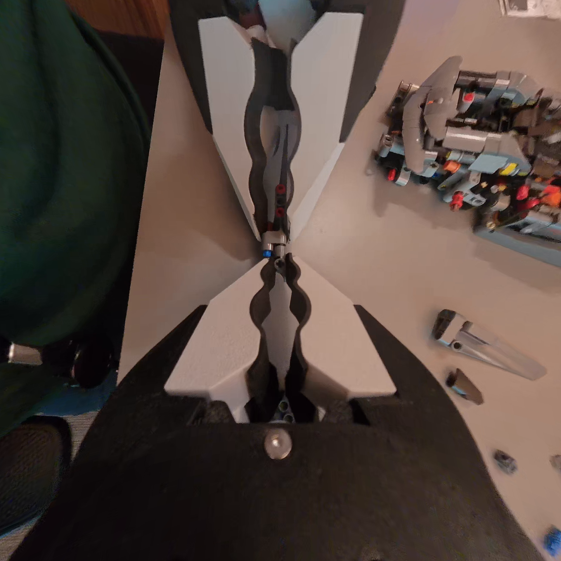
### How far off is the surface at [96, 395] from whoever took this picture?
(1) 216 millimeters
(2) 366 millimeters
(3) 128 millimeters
1

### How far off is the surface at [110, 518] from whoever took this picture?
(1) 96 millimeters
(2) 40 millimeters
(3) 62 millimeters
2

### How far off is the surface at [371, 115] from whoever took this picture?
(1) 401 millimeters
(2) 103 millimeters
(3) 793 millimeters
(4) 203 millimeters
4

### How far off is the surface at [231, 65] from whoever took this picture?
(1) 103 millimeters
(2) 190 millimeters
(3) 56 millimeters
1

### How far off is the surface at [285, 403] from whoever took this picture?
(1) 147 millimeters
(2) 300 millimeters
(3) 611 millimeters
1

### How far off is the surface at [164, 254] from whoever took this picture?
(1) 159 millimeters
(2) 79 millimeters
1

